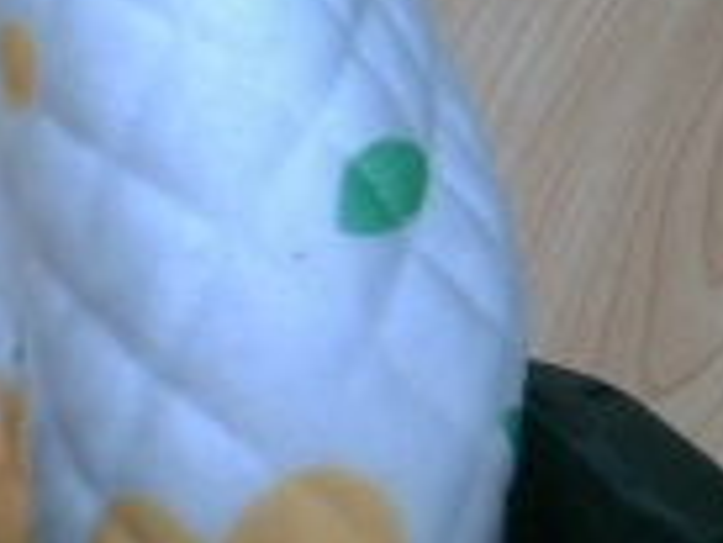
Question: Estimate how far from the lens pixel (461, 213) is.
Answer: around 9.1 centimeters

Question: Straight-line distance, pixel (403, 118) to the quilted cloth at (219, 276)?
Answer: around 1.9 centimeters

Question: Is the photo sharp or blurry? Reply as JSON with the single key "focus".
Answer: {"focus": "blurry"}

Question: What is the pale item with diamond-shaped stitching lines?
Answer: A quilted fabric item

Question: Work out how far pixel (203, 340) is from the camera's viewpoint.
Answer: around 7.8 centimeters

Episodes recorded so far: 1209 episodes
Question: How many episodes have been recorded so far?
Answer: 1209 episodes

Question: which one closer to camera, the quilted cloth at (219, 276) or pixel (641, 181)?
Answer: the quilted cloth at (219, 276)

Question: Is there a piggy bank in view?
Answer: No, there is no piggy bank in view.

